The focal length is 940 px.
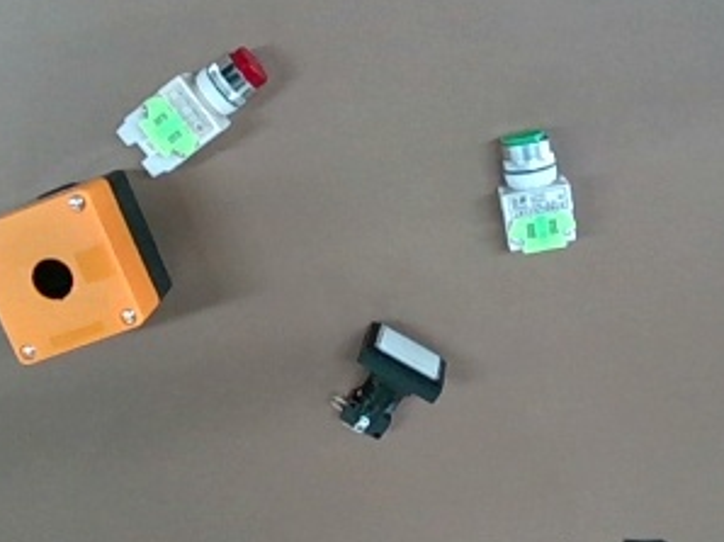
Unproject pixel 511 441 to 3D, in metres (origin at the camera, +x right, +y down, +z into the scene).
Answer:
(0.090, 0.102, 0.570)

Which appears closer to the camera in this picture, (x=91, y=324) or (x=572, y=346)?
(x=91, y=324)

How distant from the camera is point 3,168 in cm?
53.9

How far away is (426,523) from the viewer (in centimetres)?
58.9

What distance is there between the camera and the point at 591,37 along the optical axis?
50.1 cm

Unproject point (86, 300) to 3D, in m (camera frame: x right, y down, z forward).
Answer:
(-0.140, 0.014, 0.488)

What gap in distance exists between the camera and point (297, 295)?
0.551 meters

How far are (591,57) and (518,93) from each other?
4.4 centimetres

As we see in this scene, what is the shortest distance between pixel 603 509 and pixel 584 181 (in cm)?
20.6

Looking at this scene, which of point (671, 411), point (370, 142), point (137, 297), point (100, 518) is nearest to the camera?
point (137, 297)

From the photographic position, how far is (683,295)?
539 millimetres

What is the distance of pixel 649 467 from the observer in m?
0.571

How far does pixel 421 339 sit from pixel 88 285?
0.622 ft

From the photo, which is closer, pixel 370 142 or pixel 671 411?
pixel 370 142

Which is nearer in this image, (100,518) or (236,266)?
(236,266)

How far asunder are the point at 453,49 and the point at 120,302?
0.221 m

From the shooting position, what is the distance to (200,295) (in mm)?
554

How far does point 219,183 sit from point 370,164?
8.6 centimetres

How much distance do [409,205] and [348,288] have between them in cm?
6.0

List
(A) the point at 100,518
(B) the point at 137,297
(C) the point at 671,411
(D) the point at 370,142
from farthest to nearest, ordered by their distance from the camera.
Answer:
(A) the point at 100,518 → (C) the point at 671,411 → (D) the point at 370,142 → (B) the point at 137,297

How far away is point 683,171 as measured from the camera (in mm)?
519

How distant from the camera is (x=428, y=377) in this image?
53.0 centimetres

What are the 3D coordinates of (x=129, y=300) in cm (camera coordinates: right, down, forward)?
(-11.7, 1.4, 48.6)
